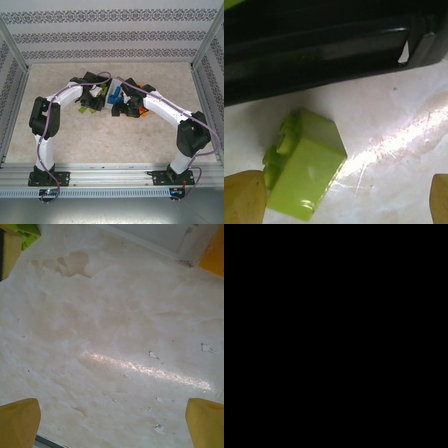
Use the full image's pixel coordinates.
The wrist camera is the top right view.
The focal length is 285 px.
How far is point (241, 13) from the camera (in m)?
0.11
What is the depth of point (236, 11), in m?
0.11
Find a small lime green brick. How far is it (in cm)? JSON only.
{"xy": [304, 171], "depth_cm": 10.3}
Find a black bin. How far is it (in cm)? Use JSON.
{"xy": [301, 55], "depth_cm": 8.1}
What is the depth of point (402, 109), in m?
0.14
